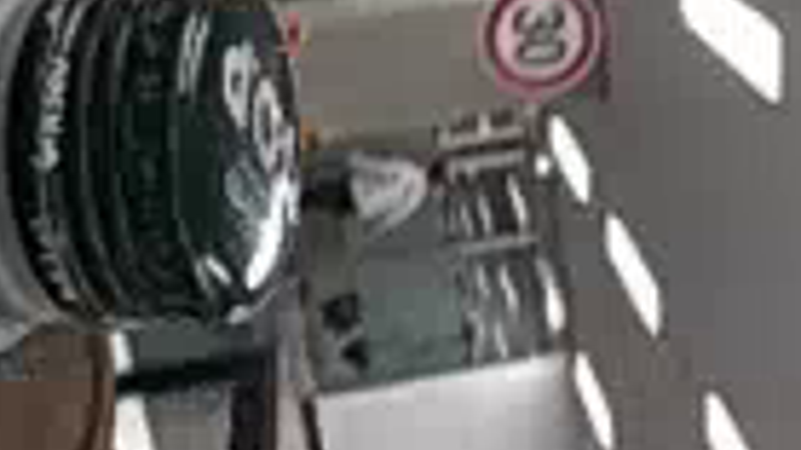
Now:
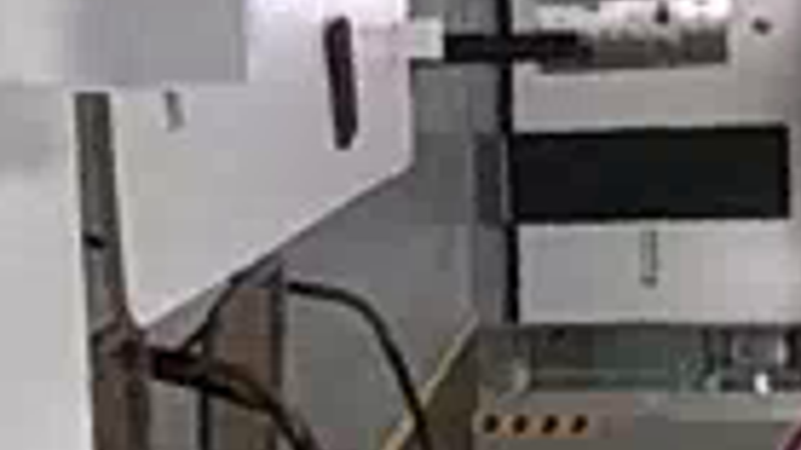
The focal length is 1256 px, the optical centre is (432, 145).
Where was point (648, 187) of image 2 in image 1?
out of view
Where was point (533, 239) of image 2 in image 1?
out of view
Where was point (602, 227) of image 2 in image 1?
out of view
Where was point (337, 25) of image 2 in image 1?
out of view
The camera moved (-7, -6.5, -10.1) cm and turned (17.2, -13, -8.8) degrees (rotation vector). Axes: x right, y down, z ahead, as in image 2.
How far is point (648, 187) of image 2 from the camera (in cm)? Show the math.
Same point in image 1: out of view, so can't triangulate
Depth ≈ 865.7 cm
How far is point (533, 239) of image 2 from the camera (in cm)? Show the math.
Same point in image 1: out of view, so can't triangulate
Depth ≈ 879.7 cm
